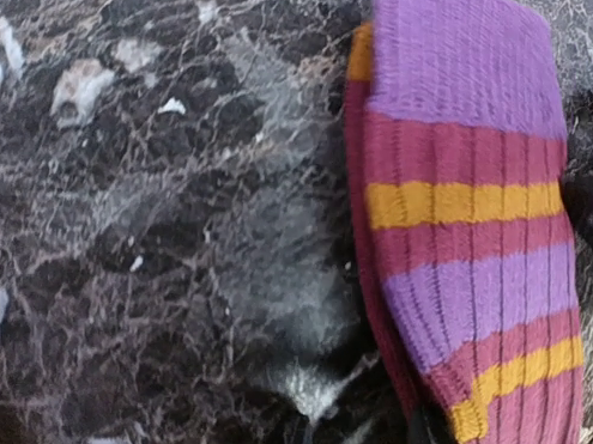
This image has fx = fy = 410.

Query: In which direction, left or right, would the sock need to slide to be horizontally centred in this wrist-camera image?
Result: Left.
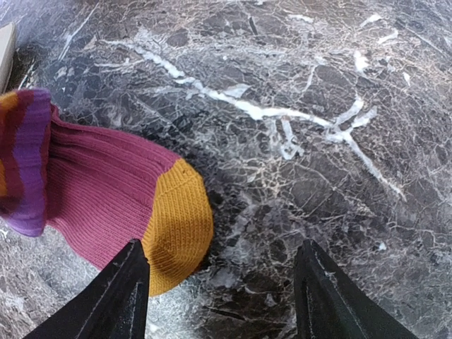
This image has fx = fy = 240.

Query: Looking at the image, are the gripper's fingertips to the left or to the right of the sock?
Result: Right.
